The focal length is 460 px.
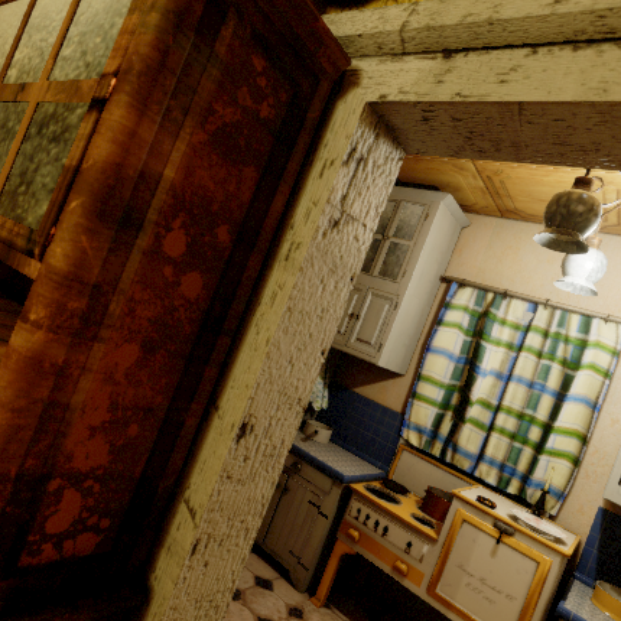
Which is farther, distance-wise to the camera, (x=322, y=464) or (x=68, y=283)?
(x=322, y=464)

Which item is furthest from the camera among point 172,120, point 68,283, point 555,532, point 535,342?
point 535,342

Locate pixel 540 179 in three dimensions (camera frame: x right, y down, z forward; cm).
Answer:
(136, -77, 273)

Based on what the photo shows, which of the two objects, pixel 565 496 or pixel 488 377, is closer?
pixel 565 496

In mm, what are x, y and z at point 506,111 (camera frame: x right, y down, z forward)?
(363, -367, 862)

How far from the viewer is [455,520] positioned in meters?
2.55

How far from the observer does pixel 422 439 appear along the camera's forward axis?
11.0 feet

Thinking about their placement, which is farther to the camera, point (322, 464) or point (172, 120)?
point (322, 464)

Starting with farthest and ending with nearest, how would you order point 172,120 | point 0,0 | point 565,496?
point 565,496
point 0,0
point 172,120

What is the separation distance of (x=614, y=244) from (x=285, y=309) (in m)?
2.93

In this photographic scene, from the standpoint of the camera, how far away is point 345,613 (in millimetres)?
2930

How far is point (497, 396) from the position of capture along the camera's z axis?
318 centimetres

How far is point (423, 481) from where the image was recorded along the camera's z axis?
328 centimetres

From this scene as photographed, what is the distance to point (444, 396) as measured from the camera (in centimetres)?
336

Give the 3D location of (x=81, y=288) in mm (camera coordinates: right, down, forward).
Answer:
(-369, -35, 747)

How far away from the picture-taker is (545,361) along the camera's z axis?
9.88 feet

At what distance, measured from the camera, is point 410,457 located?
338 cm

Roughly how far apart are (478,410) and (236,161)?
2.78 m

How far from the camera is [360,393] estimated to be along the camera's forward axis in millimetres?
3794

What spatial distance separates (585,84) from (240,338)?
80cm

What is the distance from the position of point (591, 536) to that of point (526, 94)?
2.87m

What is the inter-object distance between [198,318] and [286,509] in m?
2.58

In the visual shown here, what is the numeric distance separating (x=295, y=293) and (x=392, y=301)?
2.37 m
